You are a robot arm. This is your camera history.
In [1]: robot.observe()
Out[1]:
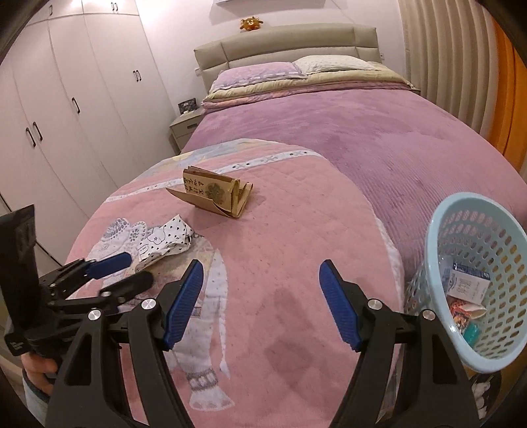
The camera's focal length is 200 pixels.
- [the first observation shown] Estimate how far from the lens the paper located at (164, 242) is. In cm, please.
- Depth: 23.0 centimeters.
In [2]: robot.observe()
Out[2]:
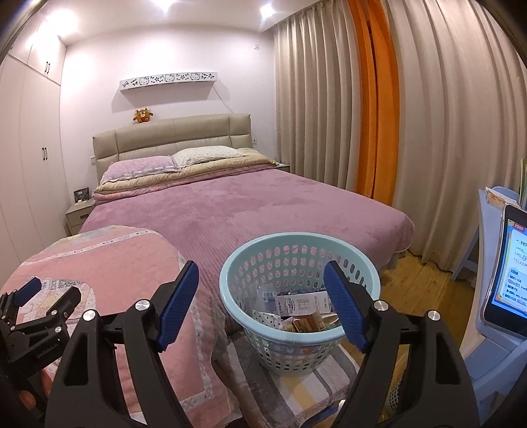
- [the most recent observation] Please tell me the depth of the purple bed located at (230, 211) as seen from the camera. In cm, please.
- The camera is 101.2 centimeters from the purple bed located at (230, 211).
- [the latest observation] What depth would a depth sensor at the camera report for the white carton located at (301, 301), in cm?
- 41.3 centimeters or so.
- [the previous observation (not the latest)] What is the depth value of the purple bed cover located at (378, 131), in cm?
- It's roughly 68.8 centimeters from the lens.
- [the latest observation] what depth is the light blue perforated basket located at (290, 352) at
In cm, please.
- That's 25.0 centimeters.
